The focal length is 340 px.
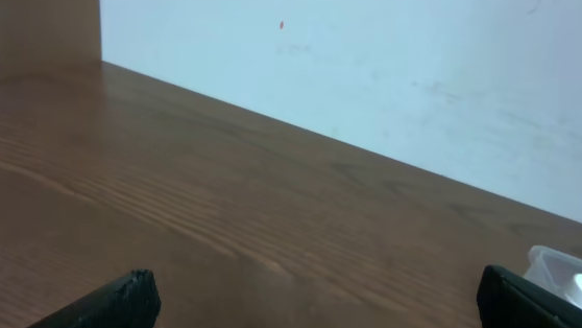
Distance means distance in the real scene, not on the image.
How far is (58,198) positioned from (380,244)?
1.171ft

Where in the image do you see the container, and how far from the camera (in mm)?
[548, 260], 286 mm

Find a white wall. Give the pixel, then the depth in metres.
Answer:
[391,60], 0.553 metres

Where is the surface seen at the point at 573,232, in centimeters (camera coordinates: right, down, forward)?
(48.0, 11.6, 54.2)

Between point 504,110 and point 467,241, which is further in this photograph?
point 504,110

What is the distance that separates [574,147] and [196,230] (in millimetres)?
597

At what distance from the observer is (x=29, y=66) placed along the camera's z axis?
584mm

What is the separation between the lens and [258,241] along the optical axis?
37.0cm

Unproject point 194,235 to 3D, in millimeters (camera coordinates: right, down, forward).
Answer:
(-99, 74, 358)

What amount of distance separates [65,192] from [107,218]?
0.062 metres

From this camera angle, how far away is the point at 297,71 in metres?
0.609

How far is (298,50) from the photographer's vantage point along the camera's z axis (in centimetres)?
59.1

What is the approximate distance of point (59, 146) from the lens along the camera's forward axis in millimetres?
435

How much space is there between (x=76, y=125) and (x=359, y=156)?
0.438 metres

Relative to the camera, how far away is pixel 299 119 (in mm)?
646

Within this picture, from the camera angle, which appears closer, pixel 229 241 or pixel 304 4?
pixel 229 241

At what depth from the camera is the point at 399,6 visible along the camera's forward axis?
0.516m

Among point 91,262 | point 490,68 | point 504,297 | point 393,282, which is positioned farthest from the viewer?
point 490,68

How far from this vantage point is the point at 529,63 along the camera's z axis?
0.496 meters
